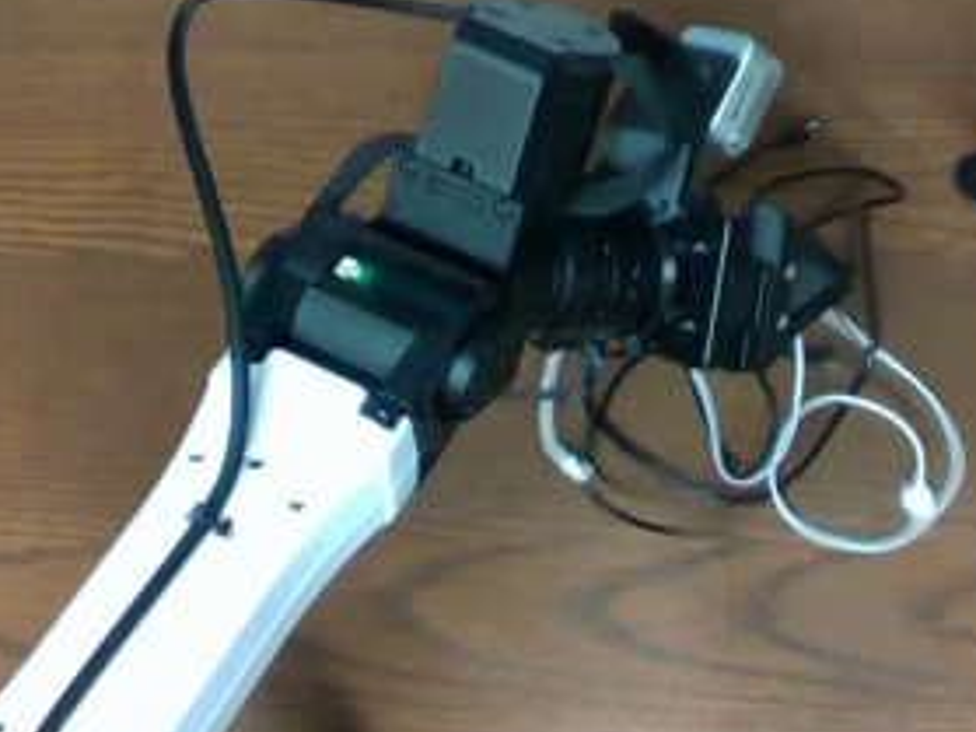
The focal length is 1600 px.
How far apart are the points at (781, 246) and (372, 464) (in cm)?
21.2
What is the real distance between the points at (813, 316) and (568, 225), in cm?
13.0
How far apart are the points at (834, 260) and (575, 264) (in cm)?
13.3
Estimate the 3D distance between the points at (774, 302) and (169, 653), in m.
0.283
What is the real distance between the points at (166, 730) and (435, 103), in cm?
21.9
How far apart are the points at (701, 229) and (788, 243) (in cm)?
3.5
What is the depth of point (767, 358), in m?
0.639
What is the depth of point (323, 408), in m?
0.483
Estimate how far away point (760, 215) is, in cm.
63.4
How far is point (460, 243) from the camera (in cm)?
54.8
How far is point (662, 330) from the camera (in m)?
0.641
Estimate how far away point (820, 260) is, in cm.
66.3
